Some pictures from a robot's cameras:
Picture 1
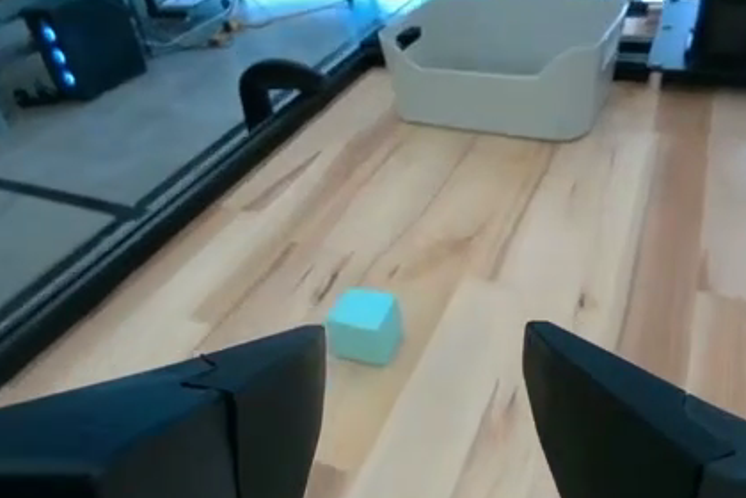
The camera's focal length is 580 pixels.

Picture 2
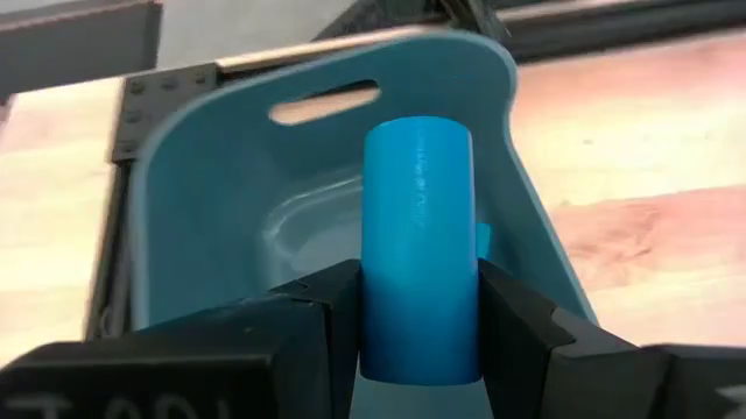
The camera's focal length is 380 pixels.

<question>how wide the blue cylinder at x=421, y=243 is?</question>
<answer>around 2.7 cm</answer>
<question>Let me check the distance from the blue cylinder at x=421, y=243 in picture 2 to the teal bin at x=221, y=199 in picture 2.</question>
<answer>around 12.9 cm</answer>
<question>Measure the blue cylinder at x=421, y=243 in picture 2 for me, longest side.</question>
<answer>around 6.1 cm</answer>
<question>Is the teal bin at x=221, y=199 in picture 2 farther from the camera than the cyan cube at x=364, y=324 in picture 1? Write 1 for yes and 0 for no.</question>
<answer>0</answer>
